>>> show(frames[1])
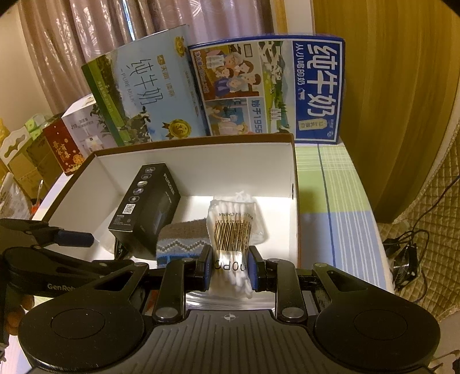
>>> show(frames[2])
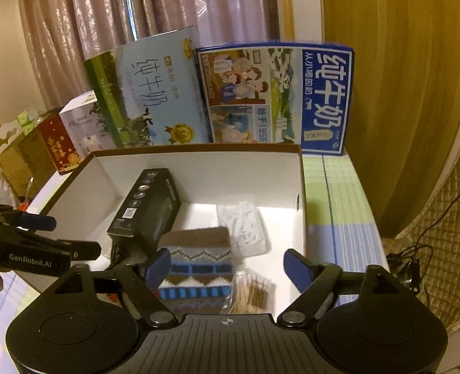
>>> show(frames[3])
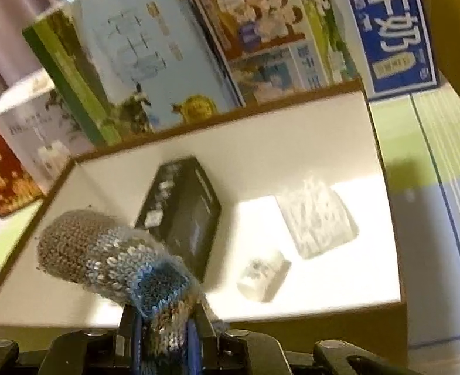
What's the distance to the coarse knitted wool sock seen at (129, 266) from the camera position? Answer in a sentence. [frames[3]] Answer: Its depth is about 0.114 m.
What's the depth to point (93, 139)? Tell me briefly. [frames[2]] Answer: Roughly 0.448 m.
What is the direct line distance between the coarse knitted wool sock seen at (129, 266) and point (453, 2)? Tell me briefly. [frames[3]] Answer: Close to 0.657 m.
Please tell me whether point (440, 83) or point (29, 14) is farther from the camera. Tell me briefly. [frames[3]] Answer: Farther: point (29, 14)
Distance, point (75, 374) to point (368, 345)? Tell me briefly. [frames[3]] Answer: Estimated: 0.204 m.
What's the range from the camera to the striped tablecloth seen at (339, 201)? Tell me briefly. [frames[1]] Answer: Close to 0.315 m.
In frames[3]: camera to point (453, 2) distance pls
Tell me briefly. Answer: Looks like 0.564 m.
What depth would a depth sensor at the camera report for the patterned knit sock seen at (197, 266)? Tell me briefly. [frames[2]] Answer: Estimated at 0.244 m.
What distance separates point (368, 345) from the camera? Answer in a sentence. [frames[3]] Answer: Its depth is about 0.234 m.
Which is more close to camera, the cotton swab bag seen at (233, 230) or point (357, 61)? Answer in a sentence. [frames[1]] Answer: That would be the cotton swab bag seen at (233, 230).
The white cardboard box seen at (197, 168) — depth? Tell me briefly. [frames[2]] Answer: Depth: 0.322 m.
